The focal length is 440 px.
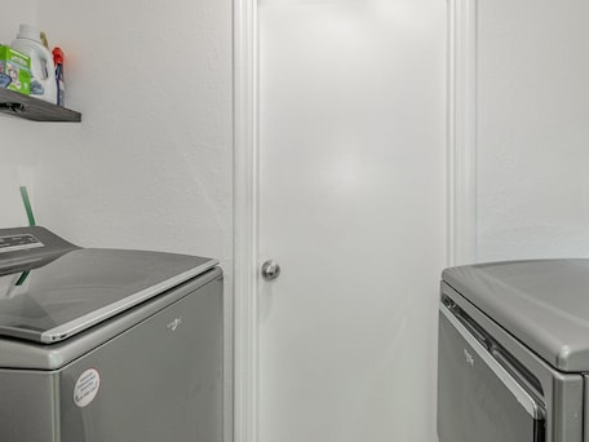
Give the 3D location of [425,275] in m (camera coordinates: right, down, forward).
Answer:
(0.48, 0.20, 1.58)

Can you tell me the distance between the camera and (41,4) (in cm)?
164

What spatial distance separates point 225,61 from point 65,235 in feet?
2.81

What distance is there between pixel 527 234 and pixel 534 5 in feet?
2.53

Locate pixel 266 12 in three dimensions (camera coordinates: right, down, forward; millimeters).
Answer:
(-99, -766, 1609)

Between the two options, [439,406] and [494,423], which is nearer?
[494,423]

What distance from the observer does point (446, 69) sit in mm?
1523

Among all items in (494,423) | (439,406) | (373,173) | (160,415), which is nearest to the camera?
(494,423)

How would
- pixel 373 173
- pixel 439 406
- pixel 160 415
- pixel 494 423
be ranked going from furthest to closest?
1. pixel 373 173
2. pixel 439 406
3. pixel 160 415
4. pixel 494 423

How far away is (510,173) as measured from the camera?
1444 mm

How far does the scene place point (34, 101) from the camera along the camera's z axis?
137cm

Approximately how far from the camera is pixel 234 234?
1.59 meters

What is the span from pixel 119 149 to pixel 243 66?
54 centimetres

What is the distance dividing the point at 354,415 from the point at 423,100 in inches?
46.8

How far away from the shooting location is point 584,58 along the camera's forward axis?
1388mm

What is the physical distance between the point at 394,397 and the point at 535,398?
3.23ft

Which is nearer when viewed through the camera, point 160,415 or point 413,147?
point 160,415

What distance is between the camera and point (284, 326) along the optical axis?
65.4 inches

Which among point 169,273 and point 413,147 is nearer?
point 169,273

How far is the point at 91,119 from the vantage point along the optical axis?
64.8 inches

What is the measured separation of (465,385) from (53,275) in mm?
1027

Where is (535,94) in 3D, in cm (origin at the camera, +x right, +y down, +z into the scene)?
(82, -43, 142)

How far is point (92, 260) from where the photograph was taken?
1.31m
